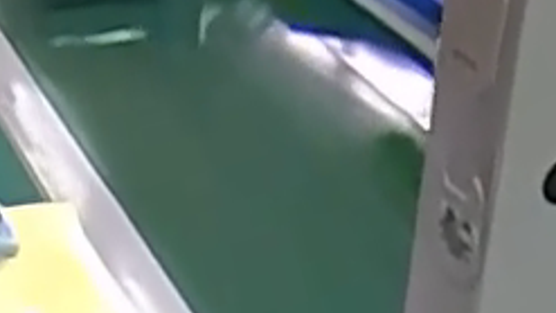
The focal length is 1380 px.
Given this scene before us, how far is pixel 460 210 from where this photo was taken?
0.400m

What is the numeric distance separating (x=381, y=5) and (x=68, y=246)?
64.2 centimetres

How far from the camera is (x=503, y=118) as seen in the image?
375mm

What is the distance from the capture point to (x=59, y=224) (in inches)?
32.88

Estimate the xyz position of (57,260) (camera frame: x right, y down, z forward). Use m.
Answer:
(-0.132, 0.062, 0.818)

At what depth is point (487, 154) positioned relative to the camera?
1.266ft

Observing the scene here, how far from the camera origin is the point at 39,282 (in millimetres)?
804

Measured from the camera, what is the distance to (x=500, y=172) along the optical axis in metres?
0.382

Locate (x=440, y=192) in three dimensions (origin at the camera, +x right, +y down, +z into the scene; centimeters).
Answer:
(4.7, 1.1, 41.0)

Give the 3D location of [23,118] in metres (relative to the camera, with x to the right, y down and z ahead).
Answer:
(-0.201, -0.030, 1.077)

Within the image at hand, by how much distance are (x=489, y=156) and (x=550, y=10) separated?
0.047 m

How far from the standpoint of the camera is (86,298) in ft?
2.501

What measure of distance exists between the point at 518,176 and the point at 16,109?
741 millimetres

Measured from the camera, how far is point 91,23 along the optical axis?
4.110 feet

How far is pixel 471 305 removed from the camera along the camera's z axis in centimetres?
40.8
